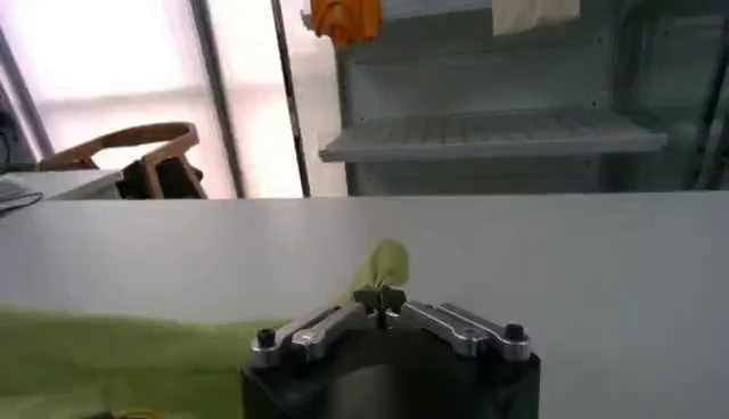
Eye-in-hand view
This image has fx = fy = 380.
Measured point to point, the shirt at (103, 360) and the spot at (412, 56) are 50.5 inches apart.
Measured point to point, the spot at (306, 84) and the spot at (422, 72) are 22.3 inches apart.
Measured point to point, the spot at (644, 35) and the spot at (155, 386) are 56.7 inches apart.
Measured point to point, the spot at (83, 243) and the spot at (551, 326) are 22.6 inches apart.
The distance between the lens and the shirt at (103, 360) is 9.7 inches.
The distance between the lens and the spot at (644, 35) is 43.5 inches.
Seen from the camera, the spot at (551, 326) lies at a depth of 10.9 inches.
